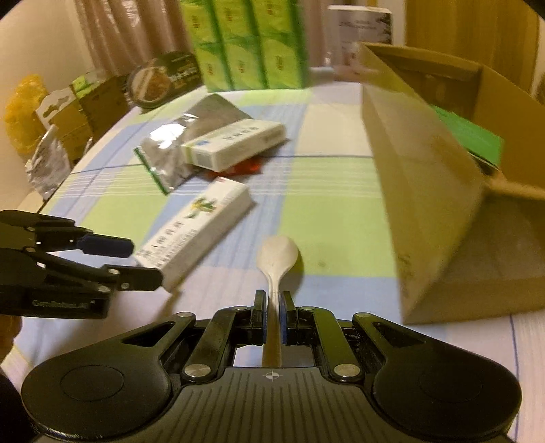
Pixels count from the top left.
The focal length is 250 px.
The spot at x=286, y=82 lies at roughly 18.6 inches from the camera.
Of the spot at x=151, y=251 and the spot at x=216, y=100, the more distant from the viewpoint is the spot at x=216, y=100.
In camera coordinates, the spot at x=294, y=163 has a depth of 12.1 inches.
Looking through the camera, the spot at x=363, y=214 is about 9.4 inches away.
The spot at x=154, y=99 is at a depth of 20.8 inches.
